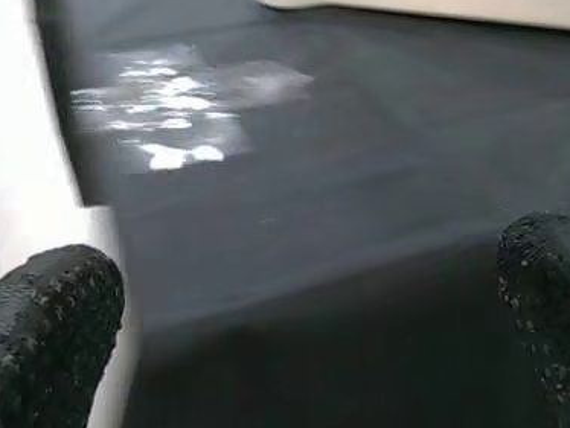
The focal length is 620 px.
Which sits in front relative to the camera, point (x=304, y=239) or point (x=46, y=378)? That would be point (x=46, y=378).
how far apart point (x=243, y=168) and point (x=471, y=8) They're about 219 millimetres apart.
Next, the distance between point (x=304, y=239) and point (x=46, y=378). Around 187 millimetres, point to point.
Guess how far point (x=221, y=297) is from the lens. Looks like 230 millimetres.
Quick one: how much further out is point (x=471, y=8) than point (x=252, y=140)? Around 96 millimetres, I think.
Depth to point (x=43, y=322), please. Its depth is about 73 millimetres.
